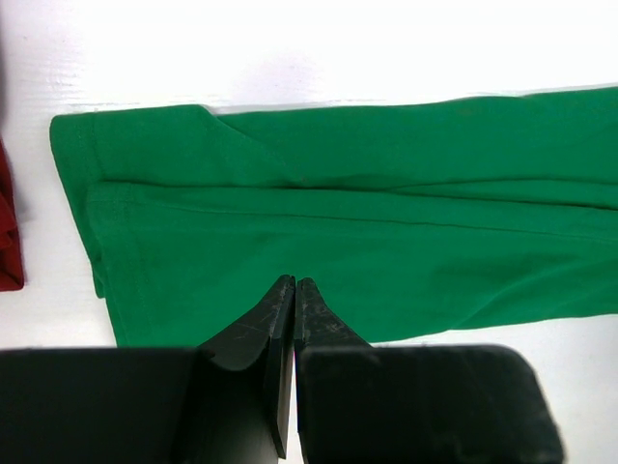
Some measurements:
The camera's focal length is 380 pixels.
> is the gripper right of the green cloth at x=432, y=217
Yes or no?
No.
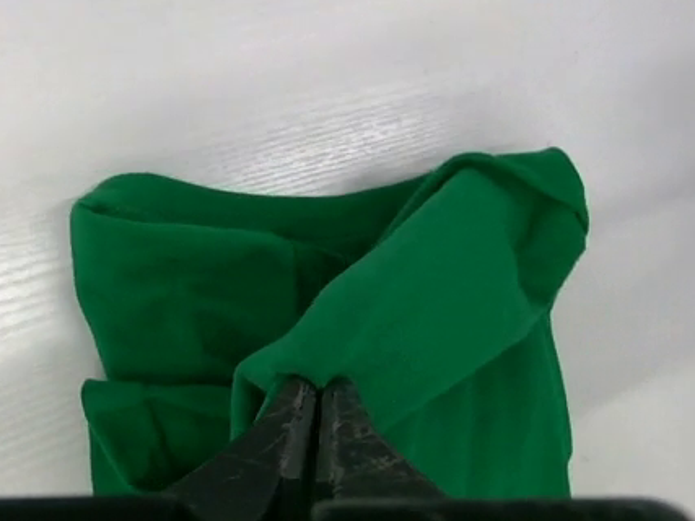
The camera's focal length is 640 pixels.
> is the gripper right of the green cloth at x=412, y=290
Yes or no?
No.
